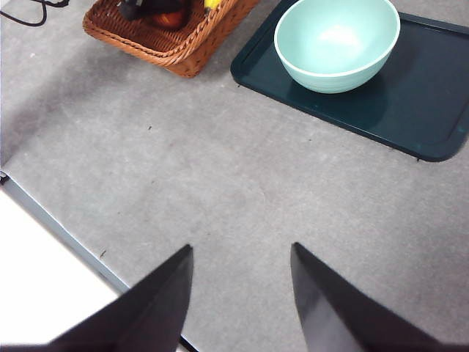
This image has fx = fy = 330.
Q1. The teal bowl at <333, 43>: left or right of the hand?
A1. Easy: right.

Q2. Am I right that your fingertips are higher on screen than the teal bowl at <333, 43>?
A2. No.

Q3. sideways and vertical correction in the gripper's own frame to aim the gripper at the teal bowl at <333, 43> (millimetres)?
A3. You'd move 107 millimetres right and 75 millimetres up.

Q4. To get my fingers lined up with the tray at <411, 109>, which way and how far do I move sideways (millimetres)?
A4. Roughly 170 millimetres right for the tray at <411, 109>.

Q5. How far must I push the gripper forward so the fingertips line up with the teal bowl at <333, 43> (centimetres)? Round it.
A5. 31 centimetres.

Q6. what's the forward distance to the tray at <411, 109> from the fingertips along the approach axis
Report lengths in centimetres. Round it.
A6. About 23 centimetres.

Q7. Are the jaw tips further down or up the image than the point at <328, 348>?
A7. The jaw tips are further up in the image.

